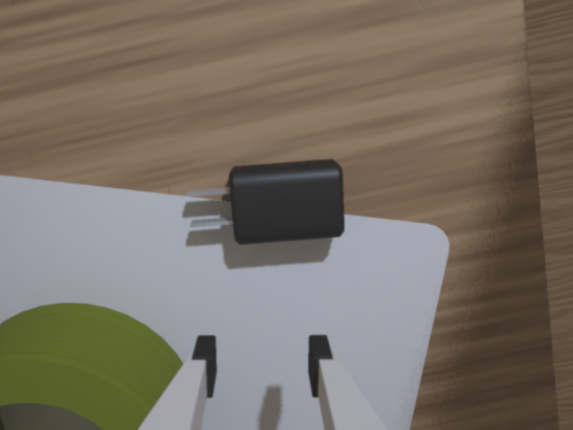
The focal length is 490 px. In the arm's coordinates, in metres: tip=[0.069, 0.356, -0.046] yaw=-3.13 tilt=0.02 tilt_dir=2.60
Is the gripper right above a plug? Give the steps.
Plug: at (282, 202)
Where the gripper would land: (260, 294)
Gap right in the picture: about 0.009 m
Gap up in the picture: about 0.047 m
Picture right, in the arm's axes = (cos(yaw), sin(yaw)) = (cos(-3.13), sin(-3.13)) = (-1.000, -0.012)
Picture up, in the arm's axes = (-sin(yaw), cos(yaw)) = (0.012, -1.000)
Move = gap right * picture right + gap up * picture up = 0.009 * (-1.000, -0.012) + 0.047 * (0.012, -1.000) = (-0.008, -0.047) m
Goal = tip + move = (0.069, 0.356) + (-0.008, -0.047) = (0.061, 0.309) m
Distance to move = sqrt((-0.008)^2 + (-0.047)^2) = 0.048 m
Lined up (within 0.02 m)? 0.048 >= 0.02, so no
